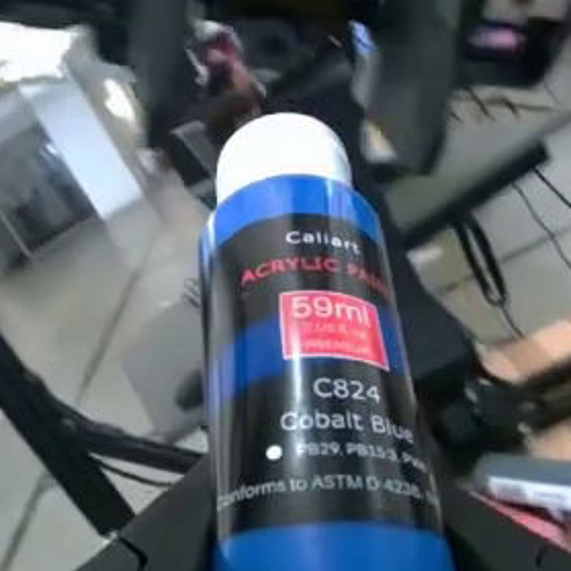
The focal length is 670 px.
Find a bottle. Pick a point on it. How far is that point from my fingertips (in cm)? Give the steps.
Where the fingertips would meet: pixel (314, 485), depth: about 10.9 cm
Bottle: pixel (324, 443), depth: about 8.0 cm
Ahead = object depth - fingertip depth = 8.0 - 10.9 = -2.9 cm
Right of the fingertips: about -0.2 cm
Down from the fingertips: about -1.0 cm
Distance = sqrt(ahead^2 + right^2 + down^2) = sqrt((-2.9)^2 + (-0.2)^2 + (-1.0)^2) = 3.1 cm
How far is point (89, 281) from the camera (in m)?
5.192
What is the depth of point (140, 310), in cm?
482.2
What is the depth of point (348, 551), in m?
0.072
